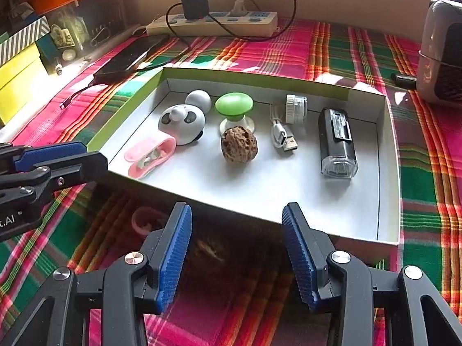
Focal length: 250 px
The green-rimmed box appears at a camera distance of 6.5 inches.
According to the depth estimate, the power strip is 15.2 inches from the camera.
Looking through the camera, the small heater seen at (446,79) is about 8.0 inches away.
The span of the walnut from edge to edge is 1.1 inches.
